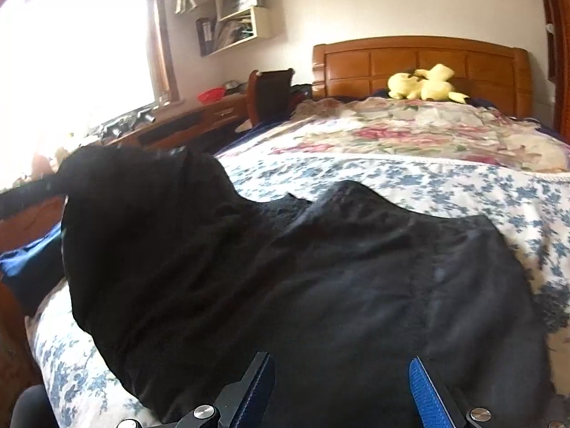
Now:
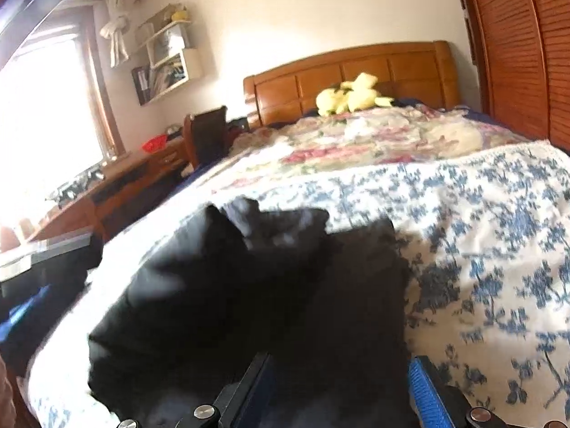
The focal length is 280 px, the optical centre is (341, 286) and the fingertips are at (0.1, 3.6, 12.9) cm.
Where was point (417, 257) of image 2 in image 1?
[527, 272]
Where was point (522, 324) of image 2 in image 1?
out of view
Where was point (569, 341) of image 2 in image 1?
out of view
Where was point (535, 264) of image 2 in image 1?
out of view
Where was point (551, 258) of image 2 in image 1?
out of view
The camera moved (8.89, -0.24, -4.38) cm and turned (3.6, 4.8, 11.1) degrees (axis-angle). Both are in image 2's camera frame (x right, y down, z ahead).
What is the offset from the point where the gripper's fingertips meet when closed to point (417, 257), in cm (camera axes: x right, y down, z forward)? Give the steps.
In image 1: (527, 272)
Lens distortion: too large to triangulate
Depth by eye ≈ 32.3 cm
Right of the camera ≈ 9.0 cm
Down from the camera ≈ -3.4 cm
Offset = (right, down, depth) - fingertips = (9.0, -3.4, 32.3) - (0.1, 3.6, 12.9) = (8.9, -7.0, 19.4) cm
Between the fingers? no
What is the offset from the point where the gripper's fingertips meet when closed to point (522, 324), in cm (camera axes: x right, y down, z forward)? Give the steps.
In image 1: out of view, so can't triangulate
Depth by eye ≈ 21.0 cm
Right of the camera ≈ 16.1 cm
Down from the camera ≈ 3.4 cm
Offset = (right, down, depth) - fingertips = (16.1, 3.4, 21.0) - (0.1, 3.6, 12.9) = (16.0, -0.2, 8.1) cm
Between the fingers? no
